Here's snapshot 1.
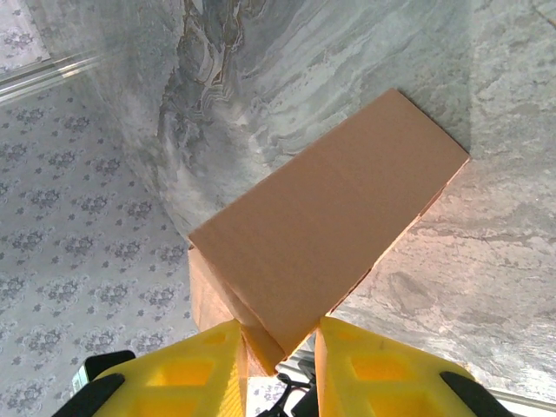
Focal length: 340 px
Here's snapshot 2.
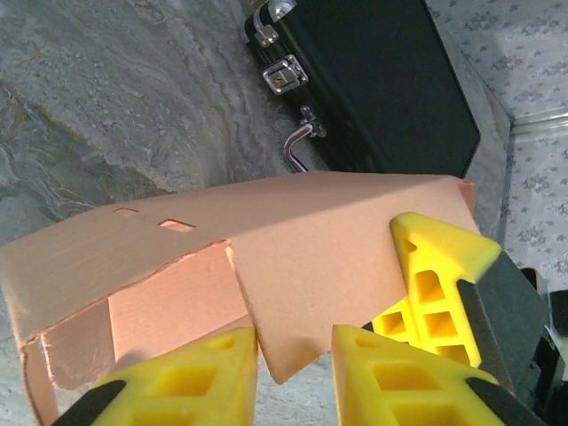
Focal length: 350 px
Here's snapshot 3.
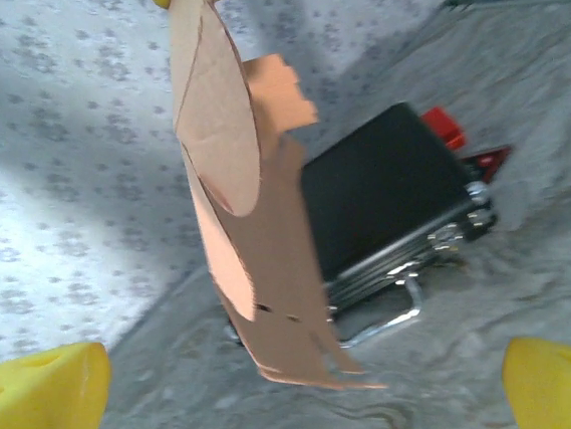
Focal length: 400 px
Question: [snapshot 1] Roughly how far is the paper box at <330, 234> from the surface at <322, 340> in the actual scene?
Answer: 3.0 centimeters

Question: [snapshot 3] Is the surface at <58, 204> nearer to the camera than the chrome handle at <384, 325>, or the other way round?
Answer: The chrome handle at <384, 325>

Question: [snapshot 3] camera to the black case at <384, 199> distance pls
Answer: 40.0 centimeters

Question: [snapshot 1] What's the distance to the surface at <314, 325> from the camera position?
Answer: 8.7 centimeters

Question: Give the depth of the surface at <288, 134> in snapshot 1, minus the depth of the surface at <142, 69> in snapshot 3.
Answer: -34.6 centimeters

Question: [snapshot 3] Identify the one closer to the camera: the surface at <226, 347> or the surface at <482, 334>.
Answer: The surface at <482, 334>

